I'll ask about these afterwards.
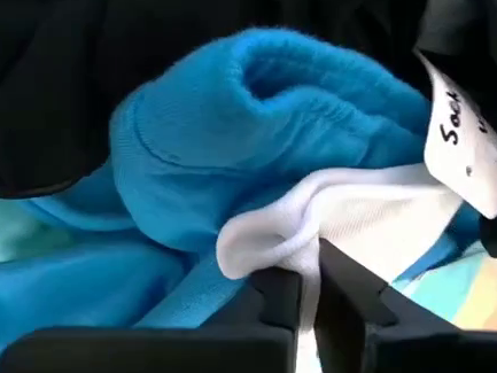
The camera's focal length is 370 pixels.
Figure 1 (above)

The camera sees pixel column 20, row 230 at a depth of 0.147 metres.
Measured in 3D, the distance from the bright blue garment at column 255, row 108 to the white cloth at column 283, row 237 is 0.033 metres.
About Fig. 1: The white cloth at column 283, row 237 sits 0.095 metres from the camera.
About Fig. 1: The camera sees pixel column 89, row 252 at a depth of 0.145 metres.
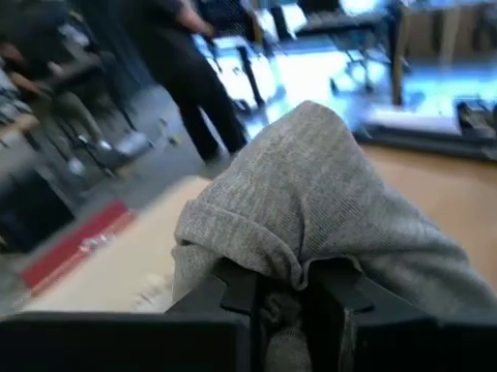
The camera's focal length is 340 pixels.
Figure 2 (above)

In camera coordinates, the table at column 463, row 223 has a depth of 0.582 metres.
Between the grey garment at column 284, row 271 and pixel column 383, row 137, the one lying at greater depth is pixel column 383, row 137.
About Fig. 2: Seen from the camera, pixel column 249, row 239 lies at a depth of 0.088 metres.
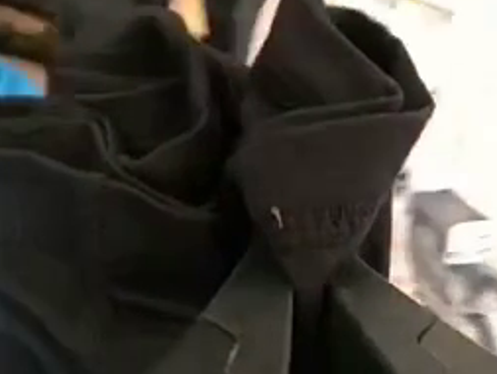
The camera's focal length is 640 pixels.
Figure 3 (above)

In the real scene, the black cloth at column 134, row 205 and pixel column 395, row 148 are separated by 0.049 metres, point to point.
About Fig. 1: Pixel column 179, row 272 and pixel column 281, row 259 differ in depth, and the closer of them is pixel column 281, row 259.
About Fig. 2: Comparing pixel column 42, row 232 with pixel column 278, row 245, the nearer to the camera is pixel column 278, row 245.
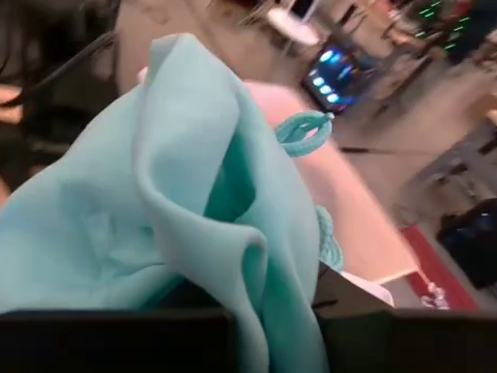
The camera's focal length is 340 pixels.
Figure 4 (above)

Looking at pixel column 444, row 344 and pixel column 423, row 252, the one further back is pixel column 423, row 252.
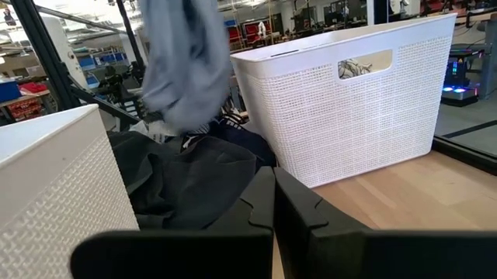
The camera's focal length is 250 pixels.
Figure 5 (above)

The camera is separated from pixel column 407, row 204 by 0.327 metres.
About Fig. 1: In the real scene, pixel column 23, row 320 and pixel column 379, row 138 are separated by 0.149 metres, point to point.
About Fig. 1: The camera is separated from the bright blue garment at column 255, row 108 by 0.088 metres.
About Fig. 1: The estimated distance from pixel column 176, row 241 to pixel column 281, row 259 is 0.046 metres.
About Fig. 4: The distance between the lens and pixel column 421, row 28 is 3.356 metres.
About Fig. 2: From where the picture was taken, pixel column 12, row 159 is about 2.444 metres away.
